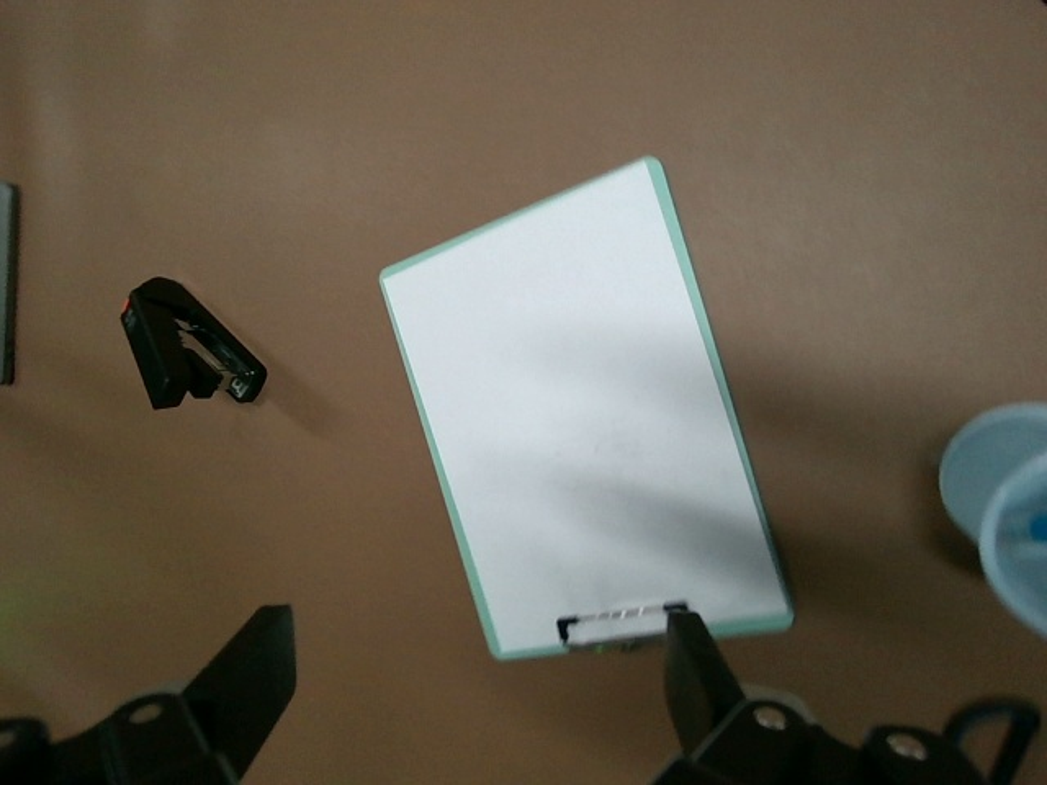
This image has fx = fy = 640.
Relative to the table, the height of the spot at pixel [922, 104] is 0.000 m.
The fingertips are 0.271 m off the table.
